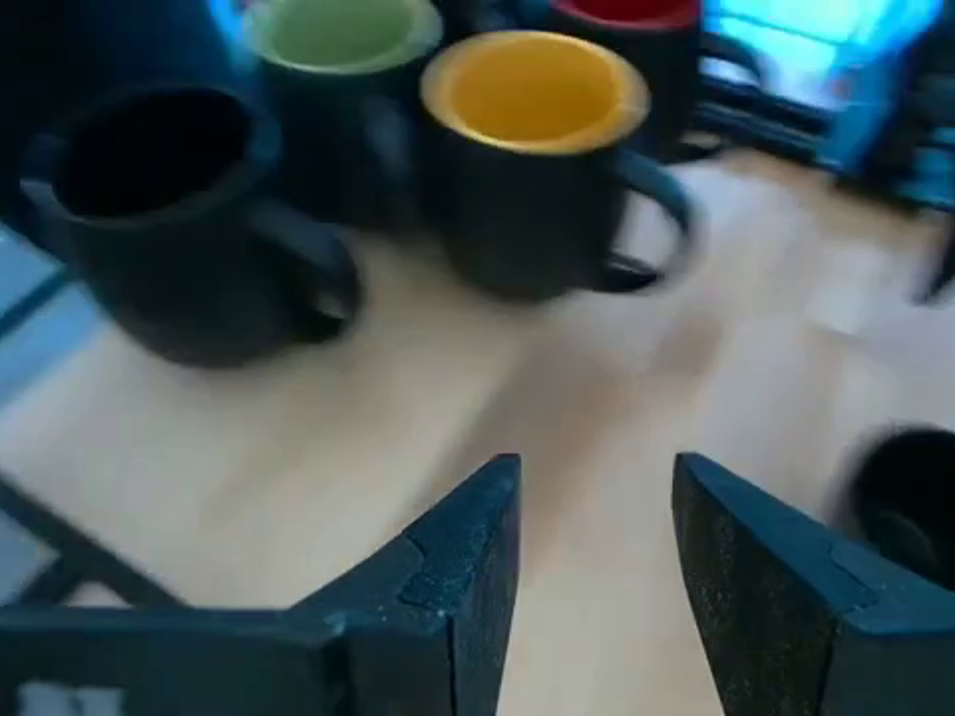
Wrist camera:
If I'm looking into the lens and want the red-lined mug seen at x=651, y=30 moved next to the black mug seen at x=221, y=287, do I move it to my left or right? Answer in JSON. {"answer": "right"}
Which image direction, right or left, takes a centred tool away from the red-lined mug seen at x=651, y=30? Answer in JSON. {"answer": "left"}
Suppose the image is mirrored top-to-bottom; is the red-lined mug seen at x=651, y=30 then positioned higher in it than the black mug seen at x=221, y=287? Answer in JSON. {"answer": "no"}
